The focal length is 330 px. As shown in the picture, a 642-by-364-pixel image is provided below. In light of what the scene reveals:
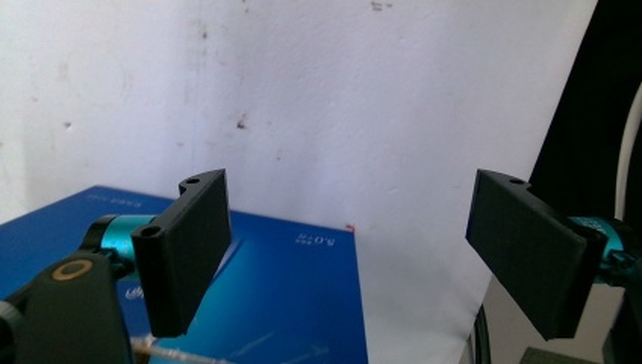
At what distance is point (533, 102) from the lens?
271 millimetres

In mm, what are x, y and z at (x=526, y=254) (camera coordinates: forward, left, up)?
(79, -50, -17)

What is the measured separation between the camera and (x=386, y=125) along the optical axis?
279 millimetres

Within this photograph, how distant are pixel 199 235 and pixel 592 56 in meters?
0.439

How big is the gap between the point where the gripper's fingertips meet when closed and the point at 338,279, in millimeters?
135

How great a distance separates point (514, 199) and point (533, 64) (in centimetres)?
23.7

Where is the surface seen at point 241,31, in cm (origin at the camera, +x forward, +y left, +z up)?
(26.0, 6.3, 12.0)

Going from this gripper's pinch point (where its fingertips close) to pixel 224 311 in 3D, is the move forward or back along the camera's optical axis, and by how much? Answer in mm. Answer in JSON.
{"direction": "forward", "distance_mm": 74}

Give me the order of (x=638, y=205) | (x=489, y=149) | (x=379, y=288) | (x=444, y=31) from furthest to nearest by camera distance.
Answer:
(x=638, y=205) > (x=379, y=288) > (x=489, y=149) > (x=444, y=31)

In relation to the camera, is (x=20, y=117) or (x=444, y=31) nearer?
(x=444, y=31)

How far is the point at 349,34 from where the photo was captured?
25.9cm

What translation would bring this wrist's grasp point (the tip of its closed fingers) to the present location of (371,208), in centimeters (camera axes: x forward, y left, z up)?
(18.9, -3.7, -1.7)

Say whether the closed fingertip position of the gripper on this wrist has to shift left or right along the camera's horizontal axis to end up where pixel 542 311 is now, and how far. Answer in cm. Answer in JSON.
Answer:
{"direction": "right", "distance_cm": 4.0}

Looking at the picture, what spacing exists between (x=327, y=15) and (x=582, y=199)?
1.138 ft

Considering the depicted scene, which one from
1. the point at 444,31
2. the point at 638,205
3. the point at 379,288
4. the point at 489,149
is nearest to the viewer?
the point at 444,31

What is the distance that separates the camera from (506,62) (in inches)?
10.31

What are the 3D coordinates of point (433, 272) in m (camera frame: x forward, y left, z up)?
(0.321, -0.110, -0.088)

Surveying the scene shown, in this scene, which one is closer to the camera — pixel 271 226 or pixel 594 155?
pixel 271 226

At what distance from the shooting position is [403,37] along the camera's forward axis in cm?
25.8

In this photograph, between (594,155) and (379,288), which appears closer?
(379,288)

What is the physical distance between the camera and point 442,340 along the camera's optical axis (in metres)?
0.347

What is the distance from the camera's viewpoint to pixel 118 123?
0.285 metres

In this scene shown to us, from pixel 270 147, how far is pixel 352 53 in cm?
10.4

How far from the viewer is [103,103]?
0.281 meters

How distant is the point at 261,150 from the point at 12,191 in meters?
0.242

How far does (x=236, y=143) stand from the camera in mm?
288

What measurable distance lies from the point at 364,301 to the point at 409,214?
103 millimetres
